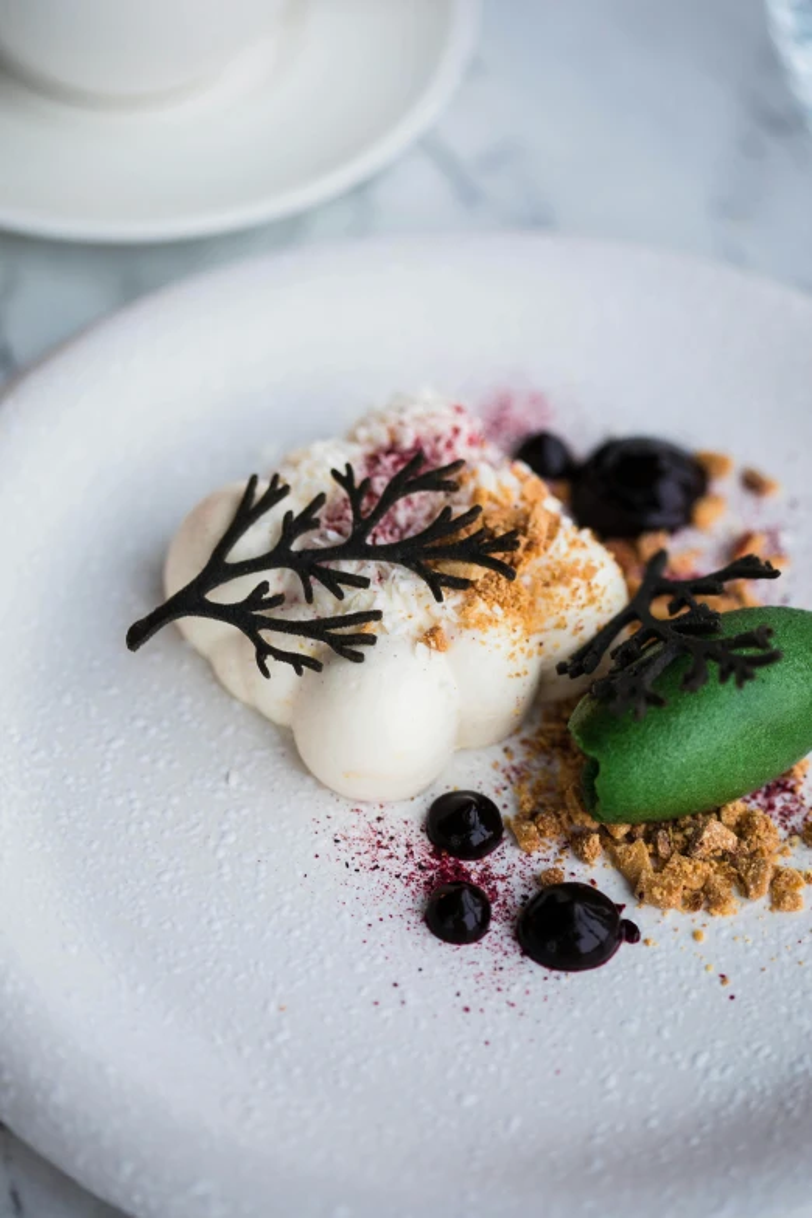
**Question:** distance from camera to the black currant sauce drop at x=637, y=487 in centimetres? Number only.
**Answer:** 47.0

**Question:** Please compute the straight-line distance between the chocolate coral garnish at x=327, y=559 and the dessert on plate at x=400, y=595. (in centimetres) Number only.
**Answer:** 1.6

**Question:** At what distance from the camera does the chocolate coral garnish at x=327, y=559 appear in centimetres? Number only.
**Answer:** 41.2

